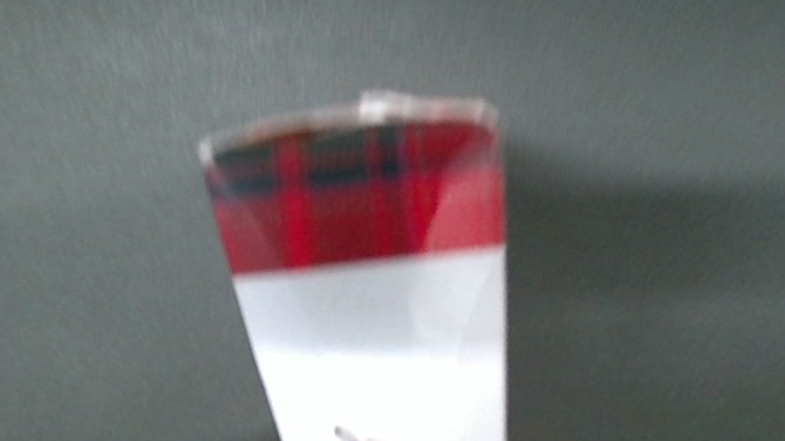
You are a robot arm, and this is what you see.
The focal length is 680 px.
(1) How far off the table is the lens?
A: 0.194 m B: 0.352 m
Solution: A
